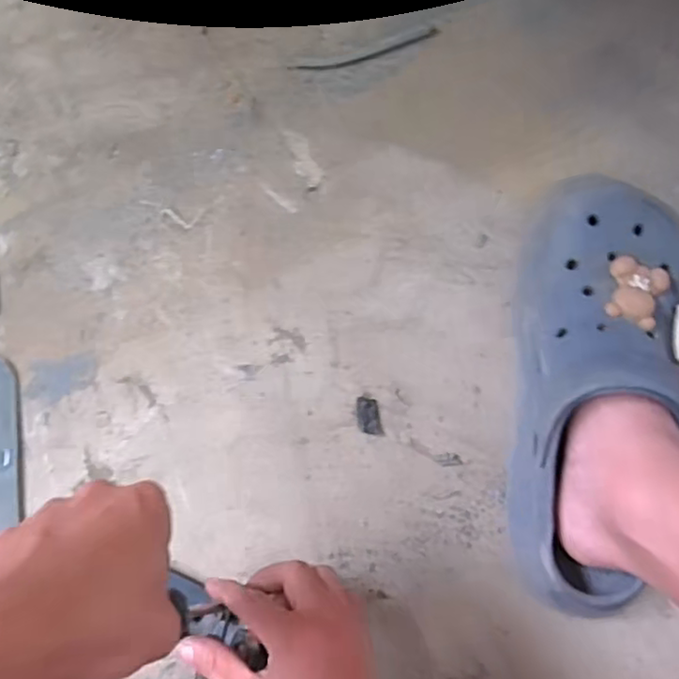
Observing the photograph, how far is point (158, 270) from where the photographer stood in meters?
0.481

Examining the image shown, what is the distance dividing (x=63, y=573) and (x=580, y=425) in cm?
28.2

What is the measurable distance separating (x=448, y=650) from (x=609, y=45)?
0.433 meters

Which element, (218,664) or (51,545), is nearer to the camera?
(51,545)

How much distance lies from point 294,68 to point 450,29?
0.116m

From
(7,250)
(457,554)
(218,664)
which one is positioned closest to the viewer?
(218,664)

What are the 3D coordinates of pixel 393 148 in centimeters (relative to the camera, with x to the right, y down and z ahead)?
(3.9, -13.9, 48.0)

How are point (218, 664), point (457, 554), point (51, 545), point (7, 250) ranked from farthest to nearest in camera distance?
point (7, 250), point (457, 554), point (218, 664), point (51, 545)

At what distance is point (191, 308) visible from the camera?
477mm

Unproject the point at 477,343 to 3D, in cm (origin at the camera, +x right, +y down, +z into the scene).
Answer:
(9.6, 0.3, 45.6)

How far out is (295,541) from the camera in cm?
45.2

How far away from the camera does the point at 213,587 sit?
0.417m

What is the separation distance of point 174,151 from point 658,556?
40.7 cm

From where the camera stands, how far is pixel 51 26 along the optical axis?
0.507 meters

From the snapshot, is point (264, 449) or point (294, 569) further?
point (264, 449)

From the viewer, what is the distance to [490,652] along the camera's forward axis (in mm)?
435

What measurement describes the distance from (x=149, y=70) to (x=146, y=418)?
0.260m

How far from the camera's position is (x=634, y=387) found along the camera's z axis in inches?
13.97

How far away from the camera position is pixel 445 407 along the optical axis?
454mm

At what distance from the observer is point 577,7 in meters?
0.470

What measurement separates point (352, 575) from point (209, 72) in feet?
1.239

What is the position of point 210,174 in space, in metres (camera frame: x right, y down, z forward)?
(-0.095, -0.121, 0.486)

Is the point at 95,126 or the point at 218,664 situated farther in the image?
the point at 95,126
